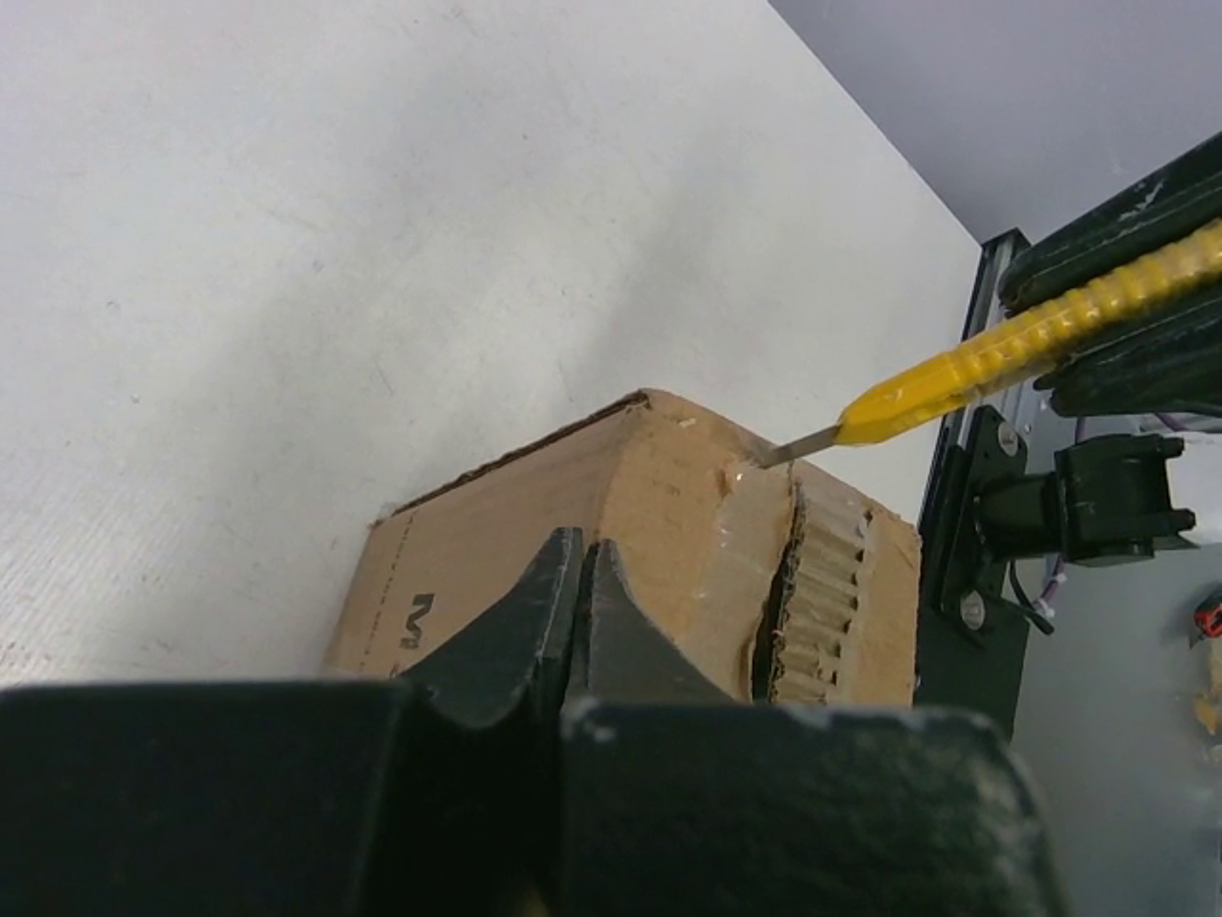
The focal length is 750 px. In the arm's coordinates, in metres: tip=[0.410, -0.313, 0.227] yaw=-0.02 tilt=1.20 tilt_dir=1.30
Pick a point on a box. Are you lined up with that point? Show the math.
Box: at (774, 574)
Going straight down, the gripper lands at: (440, 582)
Gap right in the image ≈ 0.045 m
Gap up in the image ≈ -0.002 m
Image right, in the arm's axes = (cos(yaw), sin(yaw)) = (cos(-0.02), sin(-0.02)) = (1.000, -0.020)
Image up, in the arm's axes = (-sin(yaw), cos(yaw)) = (0.020, 1.000)
Move = gap right * image right + gap up * image up = 0.045 * (1.000, -0.020) + (-0.002) * (0.020, 1.000) = (0.045, -0.003) m
Goal = tip + move = (0.410, -0.313) + (0.045, -0.003) = (0.455, -0.316) m
Length of the move = sqrt(0.045^2 + (-0.003)^2) = 0.045 m
Lined up (within 0.02 m)? 0.045 >= 0.02, so no
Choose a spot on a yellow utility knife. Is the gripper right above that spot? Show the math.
Yellow utility knife: at (1024, 344)
Going straight down, the gripper lands at: (440, 582)
Gap right in the image ≈ 0.055 m
Gap up in the image ≈ 0.035 m
Image right, in the arm's axes = (cos(yaw), sin(yaw)) = (cos(-0.02), sin(-0.02)) = (1.000, -0.020)
Image up, in the arm's axes = (-sin(yaw), cos(yaw)) = (0.020, 1.000)
Move = gap right * image right + gap up * image up = 0.055 * (1.000, -0.020) + 0.035 * (0.020, 1.000) = (0.056, 0.034) m
Goal = tip + move = (0.410, -0.313) + (0.056, 0.034) = (0.466, -0.279) m
Length of the move = sqrt(0.056^2 + 0.034^2) = 0.066 m
Lined up (within 0.02 m)? 0.066 >= 0.02, so no
